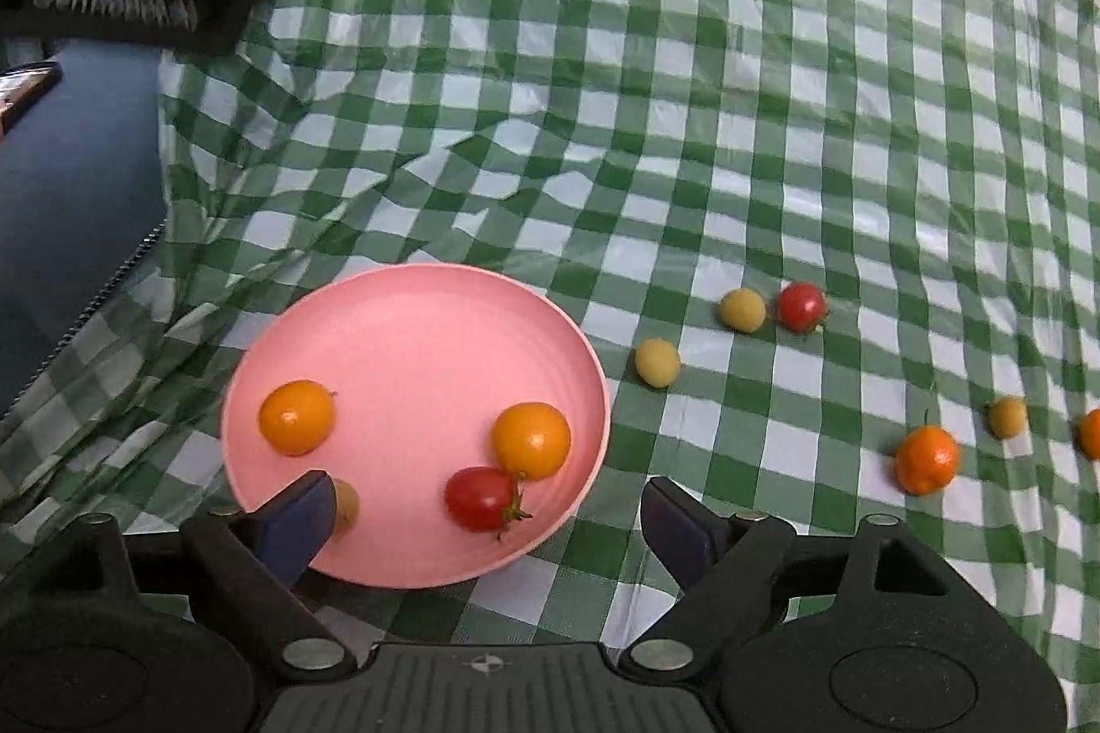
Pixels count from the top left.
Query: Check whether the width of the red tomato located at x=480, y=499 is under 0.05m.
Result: yep
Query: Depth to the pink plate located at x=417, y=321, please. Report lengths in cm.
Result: Estimated at 34.6cm.
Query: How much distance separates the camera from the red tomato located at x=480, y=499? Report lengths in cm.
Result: 25.6cm from the camera.
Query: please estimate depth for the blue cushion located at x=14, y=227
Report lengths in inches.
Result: The camera is 10.3in from the blue cushion located at x=14, y=227.
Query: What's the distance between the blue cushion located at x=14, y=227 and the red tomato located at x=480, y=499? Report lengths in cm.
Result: It comes to 31.0cm.
